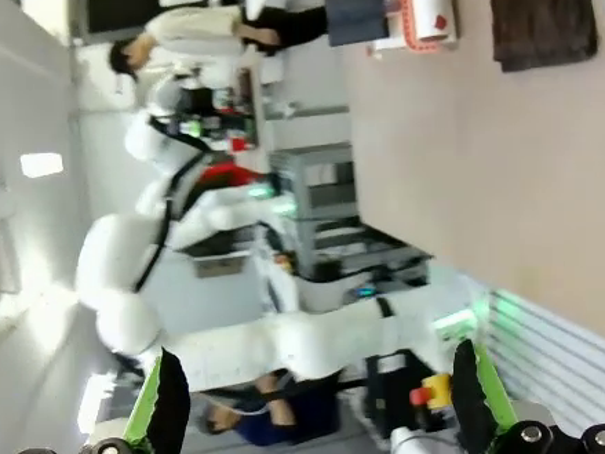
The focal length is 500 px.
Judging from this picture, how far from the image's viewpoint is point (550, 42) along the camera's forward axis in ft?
1.459

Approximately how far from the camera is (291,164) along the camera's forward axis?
2474mm

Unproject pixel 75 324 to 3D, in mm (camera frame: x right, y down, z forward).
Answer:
(-2306, 1008, 4695)

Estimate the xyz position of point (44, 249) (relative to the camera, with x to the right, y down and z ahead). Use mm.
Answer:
(-2310, 211, 4107)

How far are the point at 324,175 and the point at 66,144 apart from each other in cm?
382.4

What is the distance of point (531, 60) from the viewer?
485mm

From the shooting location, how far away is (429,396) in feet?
3.489

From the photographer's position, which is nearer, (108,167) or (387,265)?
(387,265)

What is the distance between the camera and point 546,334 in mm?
749

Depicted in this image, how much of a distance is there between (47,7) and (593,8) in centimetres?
613.1

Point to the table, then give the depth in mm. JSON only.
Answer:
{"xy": [478, 174], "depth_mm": 646}

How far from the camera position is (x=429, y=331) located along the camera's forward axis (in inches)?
37.33

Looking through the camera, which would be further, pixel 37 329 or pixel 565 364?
pixel 37 329

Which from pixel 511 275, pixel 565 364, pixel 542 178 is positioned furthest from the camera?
pixel 565 364

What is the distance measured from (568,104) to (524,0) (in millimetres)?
125

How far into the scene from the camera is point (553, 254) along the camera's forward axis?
0.517 meters

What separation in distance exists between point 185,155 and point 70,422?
12.558ft

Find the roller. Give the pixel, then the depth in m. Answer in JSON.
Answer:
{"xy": [416, 0], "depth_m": 0.612}

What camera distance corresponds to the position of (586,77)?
0.419m
